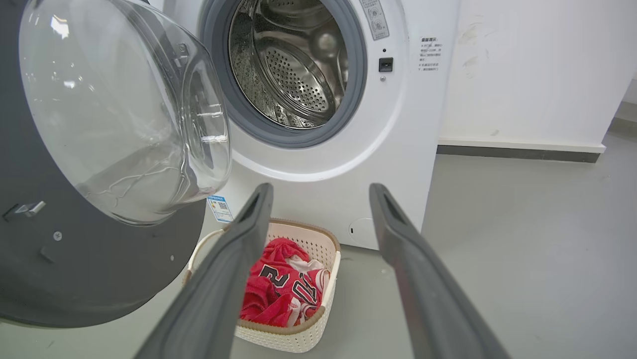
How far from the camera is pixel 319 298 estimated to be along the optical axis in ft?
1.645

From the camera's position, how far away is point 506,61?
80.6 centimetres

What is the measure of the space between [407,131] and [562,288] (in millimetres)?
526

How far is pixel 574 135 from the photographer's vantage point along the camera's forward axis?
85.6cm

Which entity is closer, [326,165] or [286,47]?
[326,165]

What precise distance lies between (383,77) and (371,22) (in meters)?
0.085

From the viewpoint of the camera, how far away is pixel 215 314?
0.060 metres

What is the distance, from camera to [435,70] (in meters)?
0.372

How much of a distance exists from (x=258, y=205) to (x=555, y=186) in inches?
42.78

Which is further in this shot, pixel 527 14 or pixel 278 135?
pixel 527 14

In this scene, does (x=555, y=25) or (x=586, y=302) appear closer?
(x=586, y=302)

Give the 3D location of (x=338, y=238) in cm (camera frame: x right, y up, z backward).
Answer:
(6.0, -17.2, -66.1)

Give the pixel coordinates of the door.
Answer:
(99, 269)

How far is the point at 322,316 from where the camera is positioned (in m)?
0.408

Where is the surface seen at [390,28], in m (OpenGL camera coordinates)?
(0.114, 0.223, -0.376)

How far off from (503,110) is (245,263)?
1.102 m

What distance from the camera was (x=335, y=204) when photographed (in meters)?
0.592

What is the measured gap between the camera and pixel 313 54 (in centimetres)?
79.2
